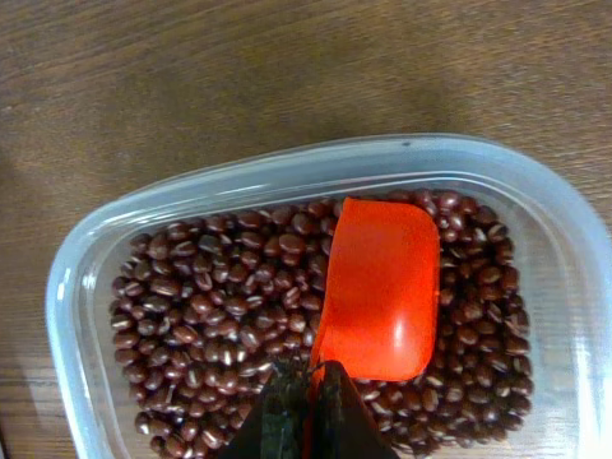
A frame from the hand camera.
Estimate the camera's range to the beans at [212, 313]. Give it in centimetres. Roughly 14.0 centimetres.
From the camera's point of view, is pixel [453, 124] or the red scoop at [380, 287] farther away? Pixel [453, 124] is the more distant one.
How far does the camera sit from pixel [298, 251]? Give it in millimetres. Approximately 131 millimetres.
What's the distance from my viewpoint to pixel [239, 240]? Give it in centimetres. Roughly 13.5 centimetres from the viewpoint.
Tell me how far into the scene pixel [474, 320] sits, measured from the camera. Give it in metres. I'd estimate 0.136 metres.
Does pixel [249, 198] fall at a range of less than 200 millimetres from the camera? Yes
